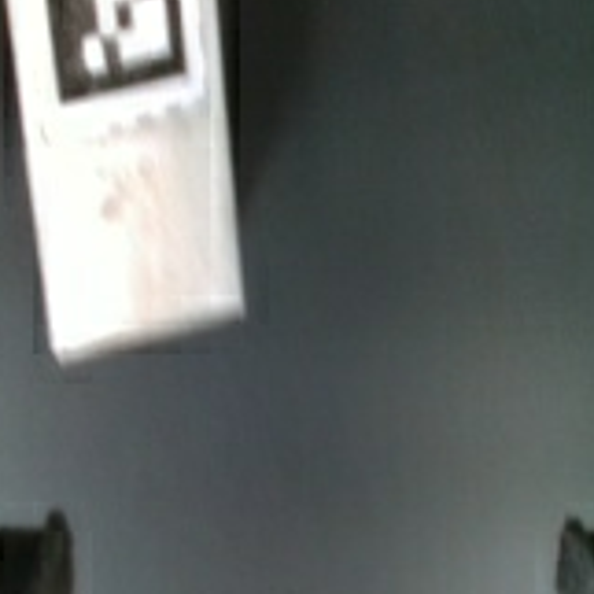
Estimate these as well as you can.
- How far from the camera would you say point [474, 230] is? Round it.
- around 13 centimetres
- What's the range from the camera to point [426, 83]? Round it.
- around 13 centimetres
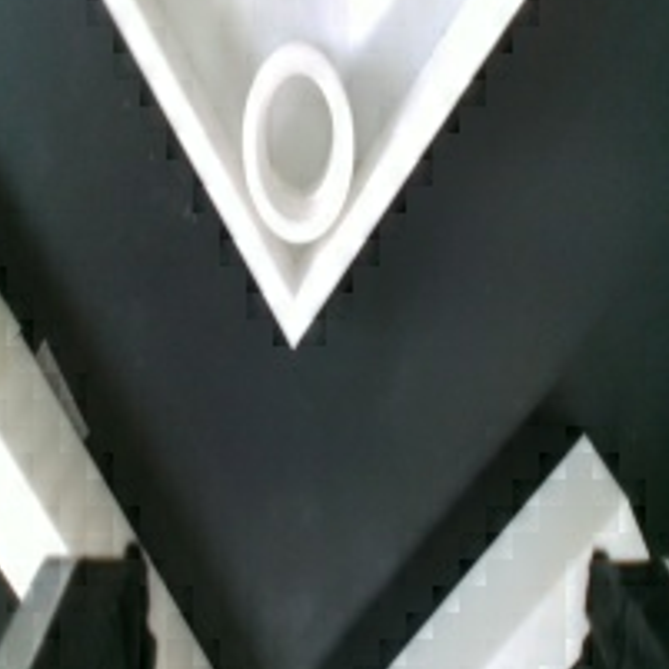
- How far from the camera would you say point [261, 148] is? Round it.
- around 17 centimetres
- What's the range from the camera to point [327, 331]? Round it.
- around 19 centimetres
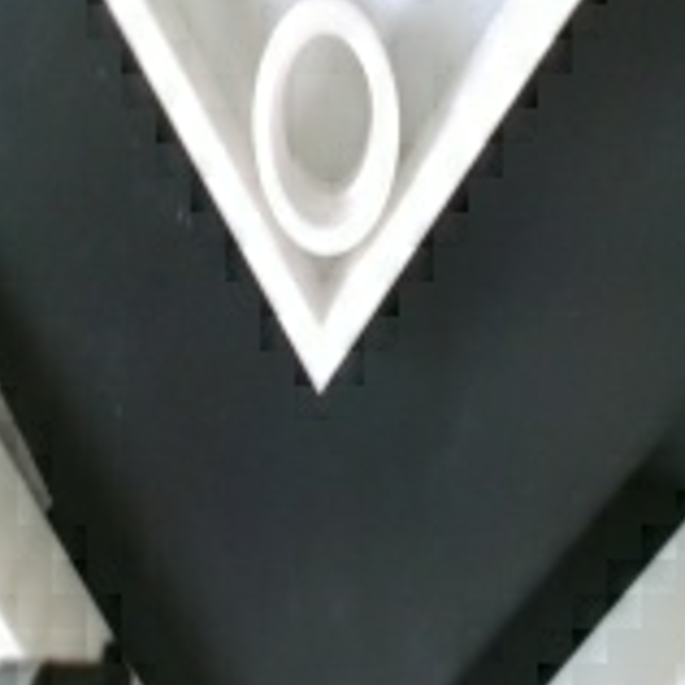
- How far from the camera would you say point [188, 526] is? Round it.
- around 20 centimetres
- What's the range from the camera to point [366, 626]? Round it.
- around 21 centimetres
